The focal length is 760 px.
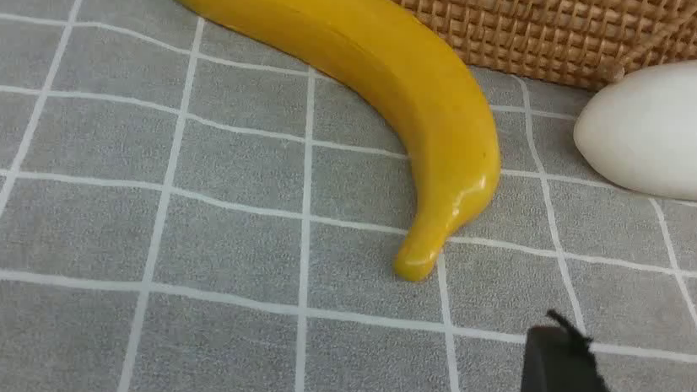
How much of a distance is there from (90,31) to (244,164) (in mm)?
92

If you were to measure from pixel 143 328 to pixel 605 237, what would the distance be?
0.185m

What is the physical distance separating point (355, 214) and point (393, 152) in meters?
0.041

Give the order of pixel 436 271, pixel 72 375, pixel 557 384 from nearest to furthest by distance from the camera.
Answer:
1. pixel 557 384
2. pixel 72 375
3. pixel 436 271

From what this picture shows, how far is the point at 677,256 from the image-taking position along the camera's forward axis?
31.1cm

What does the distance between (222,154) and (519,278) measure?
0.118 metres

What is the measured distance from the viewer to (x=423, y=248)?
255 mm

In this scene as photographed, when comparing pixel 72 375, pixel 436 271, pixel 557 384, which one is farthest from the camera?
pixel 436 271

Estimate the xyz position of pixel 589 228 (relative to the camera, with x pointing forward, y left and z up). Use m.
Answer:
(0.309, -0.097, -0.013)

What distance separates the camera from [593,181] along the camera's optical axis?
1.084ft

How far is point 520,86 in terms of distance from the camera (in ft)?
1.163

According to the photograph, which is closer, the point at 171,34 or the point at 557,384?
the point at 557,384

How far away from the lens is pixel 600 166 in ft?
1.054

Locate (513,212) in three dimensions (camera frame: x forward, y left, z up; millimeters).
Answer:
(303, -66, -6)

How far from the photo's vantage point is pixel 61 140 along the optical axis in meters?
0.266

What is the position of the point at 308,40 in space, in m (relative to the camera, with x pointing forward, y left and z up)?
(0.316, 0.017, 0.065)

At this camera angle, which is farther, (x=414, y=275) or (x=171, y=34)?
(x=171, y=34)

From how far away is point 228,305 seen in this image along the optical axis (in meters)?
0.237

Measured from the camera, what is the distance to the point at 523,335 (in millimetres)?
260

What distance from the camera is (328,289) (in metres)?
0.251

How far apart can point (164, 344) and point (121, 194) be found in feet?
0.198

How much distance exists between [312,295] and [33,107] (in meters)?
0.122
